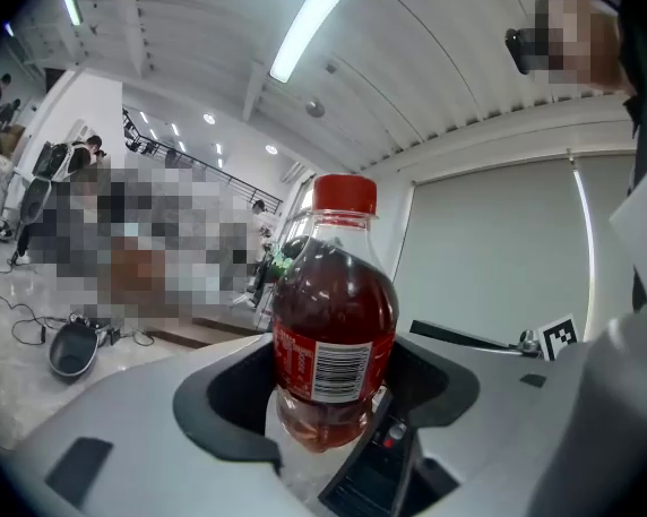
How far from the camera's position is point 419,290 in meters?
1.49

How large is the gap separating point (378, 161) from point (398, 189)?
65.5cm

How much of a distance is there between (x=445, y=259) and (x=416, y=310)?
538 millimetres

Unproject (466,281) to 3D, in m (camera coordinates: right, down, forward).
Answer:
(1.156, 0.196, 1.139)

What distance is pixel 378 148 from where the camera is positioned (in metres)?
1.90

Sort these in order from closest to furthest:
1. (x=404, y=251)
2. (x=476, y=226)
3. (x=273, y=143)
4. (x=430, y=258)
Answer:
1. (x=476, y=226)
2. (x=430, y=258)
3. (x=404, y=251)
4. (x=273, y=143)

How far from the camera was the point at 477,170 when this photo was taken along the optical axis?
116.9cm

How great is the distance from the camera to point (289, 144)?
6.810ft

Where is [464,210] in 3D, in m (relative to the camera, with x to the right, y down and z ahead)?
(1.300, -0.429, 1.271)

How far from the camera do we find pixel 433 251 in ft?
4.80

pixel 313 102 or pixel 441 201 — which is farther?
pixel 441 201

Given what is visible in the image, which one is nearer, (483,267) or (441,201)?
(483,267)

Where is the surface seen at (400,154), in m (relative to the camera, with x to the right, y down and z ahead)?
(0.951, -1.278, 1.781)

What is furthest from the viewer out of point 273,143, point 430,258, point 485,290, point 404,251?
point 273,143

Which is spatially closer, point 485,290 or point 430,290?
point 485,290

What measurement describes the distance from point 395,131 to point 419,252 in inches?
53.99

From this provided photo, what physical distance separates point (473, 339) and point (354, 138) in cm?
229.4

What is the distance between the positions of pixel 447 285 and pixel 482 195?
0.89 meters

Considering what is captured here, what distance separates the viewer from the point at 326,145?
7.028ft

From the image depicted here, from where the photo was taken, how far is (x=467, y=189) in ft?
4.14

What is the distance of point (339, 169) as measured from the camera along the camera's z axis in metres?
2.50

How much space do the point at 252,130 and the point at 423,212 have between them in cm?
237.9

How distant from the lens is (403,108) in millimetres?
1216
